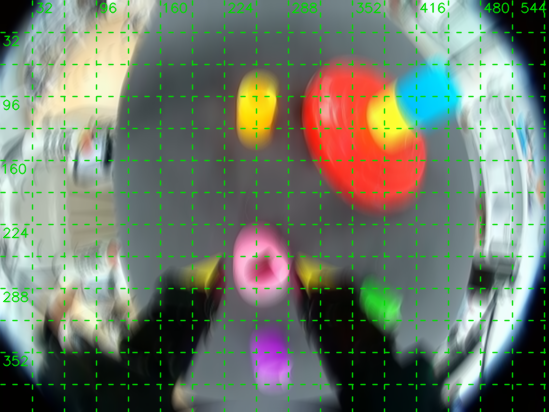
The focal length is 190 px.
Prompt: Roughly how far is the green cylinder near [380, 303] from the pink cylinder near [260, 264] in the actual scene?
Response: Estimated: 132 millimetres.

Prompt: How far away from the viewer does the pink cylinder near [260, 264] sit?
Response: 111 millimetres, roughly.

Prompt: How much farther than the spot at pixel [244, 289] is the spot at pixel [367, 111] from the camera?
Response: The spot at pixel [367, 111] is farther by 48 millimetres.

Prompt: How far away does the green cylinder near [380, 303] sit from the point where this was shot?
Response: Looks like 141 millimetres.

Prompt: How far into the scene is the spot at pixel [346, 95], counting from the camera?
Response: Roughly 152 millimetres.

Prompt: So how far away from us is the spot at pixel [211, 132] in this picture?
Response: I'd estimate 156 millimetres.

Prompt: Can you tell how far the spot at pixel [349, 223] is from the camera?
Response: Its depth is about 175 millimetres.

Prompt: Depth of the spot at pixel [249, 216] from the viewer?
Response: The depth is 161 millimetres.

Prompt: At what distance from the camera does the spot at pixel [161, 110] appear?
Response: Close to 148 millimetres.

